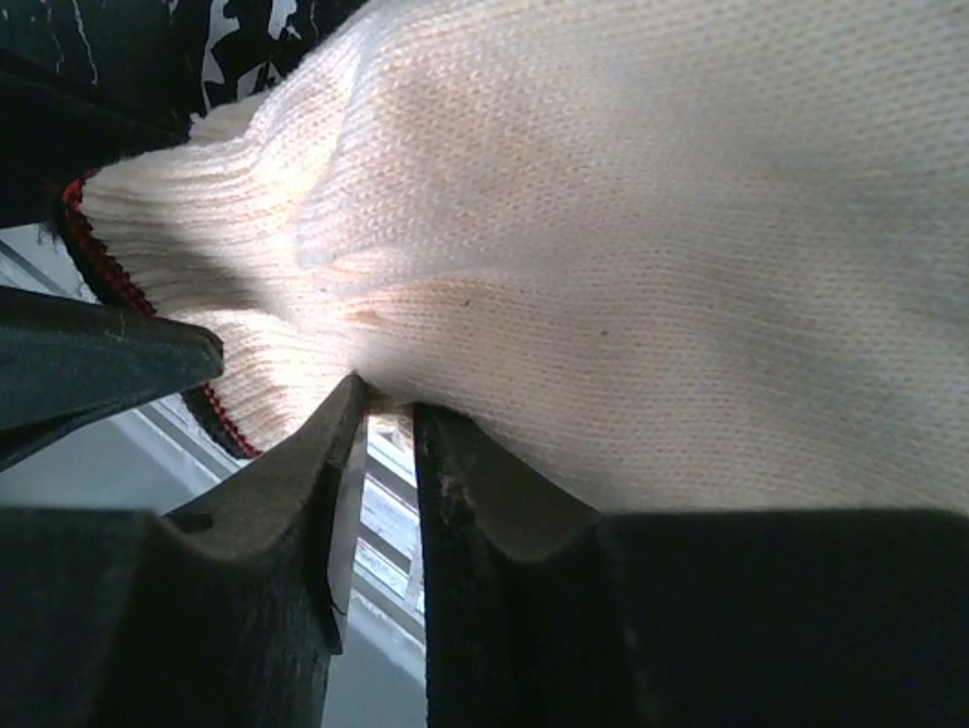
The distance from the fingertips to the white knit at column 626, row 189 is 0.075 metres.
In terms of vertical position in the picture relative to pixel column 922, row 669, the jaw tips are further up.
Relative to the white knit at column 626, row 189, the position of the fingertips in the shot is lower.
